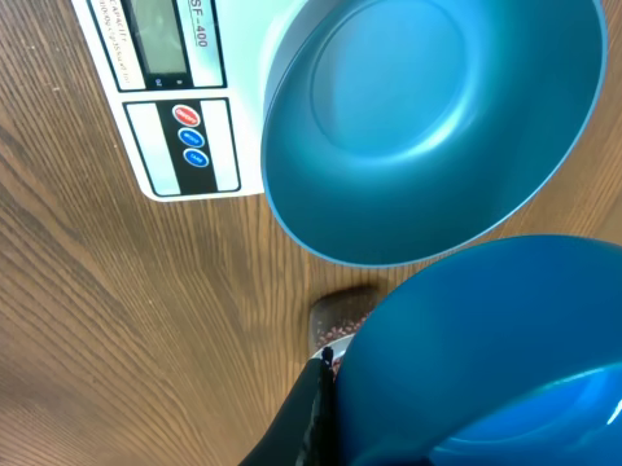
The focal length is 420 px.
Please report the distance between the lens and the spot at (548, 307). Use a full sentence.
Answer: Along the camera's viewing axis, the spot at (548, 307) is 6.4 cm out.
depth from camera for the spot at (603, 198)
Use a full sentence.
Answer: In camera coordinates, the spot at (603, 198) has a depth of 44.5 cm.
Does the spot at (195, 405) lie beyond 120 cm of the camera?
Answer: No
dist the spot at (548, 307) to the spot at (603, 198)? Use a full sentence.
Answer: The real-world distance between the spot at (548, 307) and the spot at (603, 198) is approximately 48.3 cm.
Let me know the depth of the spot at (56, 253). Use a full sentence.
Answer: The spot at (56, 253) has a depth from the camera of 31.1 cm.
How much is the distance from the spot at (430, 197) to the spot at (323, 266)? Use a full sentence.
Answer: The Euclidean distance from the spot at (430, 197) to the spot at (323, 266) measures 15.9 cm.
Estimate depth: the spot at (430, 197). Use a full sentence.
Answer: The picture puts the spot at (430, 197) at a depth of 26.5 cm.
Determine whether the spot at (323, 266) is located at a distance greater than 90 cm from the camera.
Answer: No
